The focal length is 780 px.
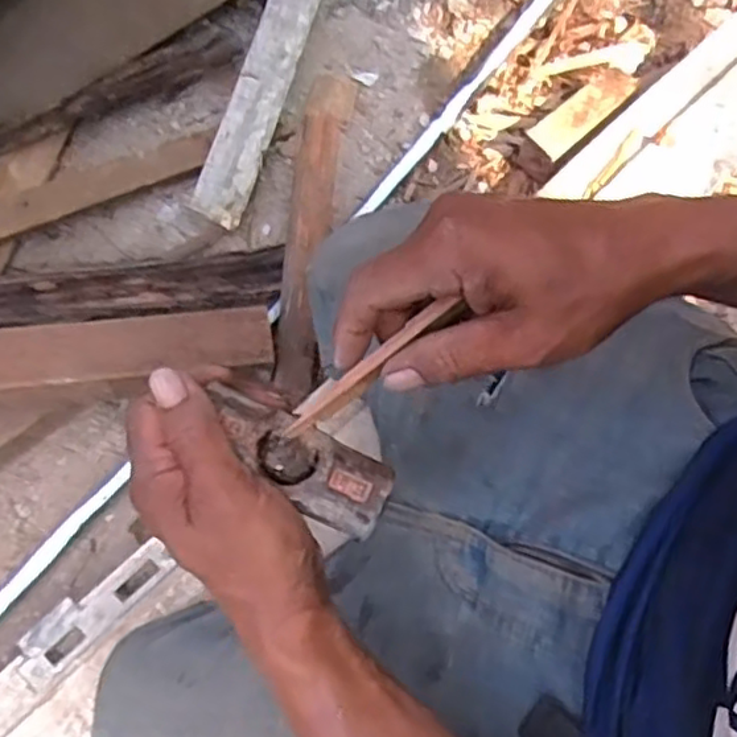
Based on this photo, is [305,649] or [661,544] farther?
[661,544]

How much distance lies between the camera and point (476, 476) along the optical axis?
46.6 cm

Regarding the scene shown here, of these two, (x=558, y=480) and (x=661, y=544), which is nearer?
(x=661, y=544)

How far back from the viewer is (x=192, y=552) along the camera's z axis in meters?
0.33

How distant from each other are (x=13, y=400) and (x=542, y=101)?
2.030 feet

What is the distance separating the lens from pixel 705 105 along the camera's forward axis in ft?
2.49

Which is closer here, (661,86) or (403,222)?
(403,222)

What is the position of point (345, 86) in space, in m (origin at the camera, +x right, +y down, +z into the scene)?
(-0.026, -0.321, 0.883)

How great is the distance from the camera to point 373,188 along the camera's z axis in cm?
84.4

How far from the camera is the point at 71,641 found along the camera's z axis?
2.063 feet

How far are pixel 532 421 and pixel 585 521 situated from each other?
0.07 metres

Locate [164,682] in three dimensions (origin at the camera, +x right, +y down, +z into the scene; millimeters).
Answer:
(-130, 200, 495)

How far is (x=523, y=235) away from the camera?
0.963 ft

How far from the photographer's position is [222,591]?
330mm

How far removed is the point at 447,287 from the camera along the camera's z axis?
29.9 cm

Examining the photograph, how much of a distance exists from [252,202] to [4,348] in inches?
12.55

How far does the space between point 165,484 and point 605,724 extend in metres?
0.24

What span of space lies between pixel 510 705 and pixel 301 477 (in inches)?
7.01

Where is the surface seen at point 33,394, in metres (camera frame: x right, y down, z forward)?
(-0.282, 0.022, 0.654)

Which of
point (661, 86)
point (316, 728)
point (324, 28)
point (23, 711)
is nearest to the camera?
point (316, 728)

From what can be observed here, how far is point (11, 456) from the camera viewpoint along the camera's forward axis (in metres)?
0.74

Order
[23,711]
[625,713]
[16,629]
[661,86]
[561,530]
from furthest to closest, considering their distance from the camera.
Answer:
[661,86], [16,629], [23,711], [561,530], [625,713]

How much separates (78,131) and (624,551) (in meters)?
0.73
